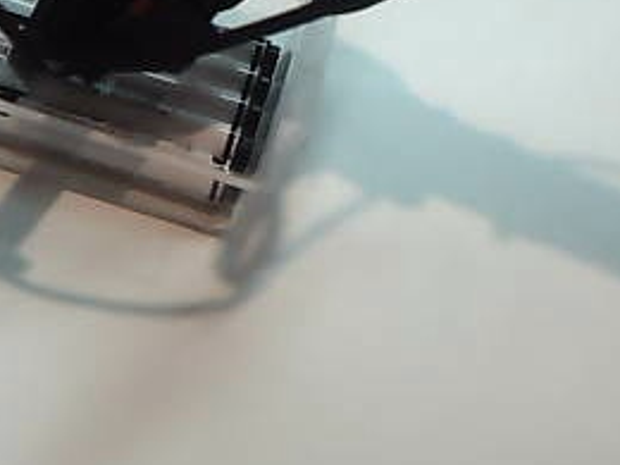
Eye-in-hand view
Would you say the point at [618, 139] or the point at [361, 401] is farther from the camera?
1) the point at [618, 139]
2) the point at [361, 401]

1

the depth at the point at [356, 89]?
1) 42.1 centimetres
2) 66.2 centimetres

1

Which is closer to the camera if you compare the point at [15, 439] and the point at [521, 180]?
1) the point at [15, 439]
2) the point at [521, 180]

1

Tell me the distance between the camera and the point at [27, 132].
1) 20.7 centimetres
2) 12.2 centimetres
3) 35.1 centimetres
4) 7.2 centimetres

3

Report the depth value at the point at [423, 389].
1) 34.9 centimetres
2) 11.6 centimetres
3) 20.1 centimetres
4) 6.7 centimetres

1

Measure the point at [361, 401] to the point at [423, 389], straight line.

2.2 centimetres

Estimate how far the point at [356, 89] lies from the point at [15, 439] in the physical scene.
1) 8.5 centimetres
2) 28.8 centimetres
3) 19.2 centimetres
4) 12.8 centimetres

3

